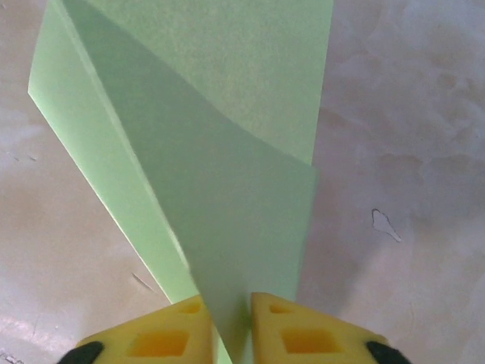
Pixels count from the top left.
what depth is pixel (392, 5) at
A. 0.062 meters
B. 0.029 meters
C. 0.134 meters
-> C.
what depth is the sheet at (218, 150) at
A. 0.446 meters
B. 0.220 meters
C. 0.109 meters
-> C.
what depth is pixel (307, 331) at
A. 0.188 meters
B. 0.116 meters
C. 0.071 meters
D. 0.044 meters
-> C.
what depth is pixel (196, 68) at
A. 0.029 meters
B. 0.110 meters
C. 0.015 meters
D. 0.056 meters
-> B.
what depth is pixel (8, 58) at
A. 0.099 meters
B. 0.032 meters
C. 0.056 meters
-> A.
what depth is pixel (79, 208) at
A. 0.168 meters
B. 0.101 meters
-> B.
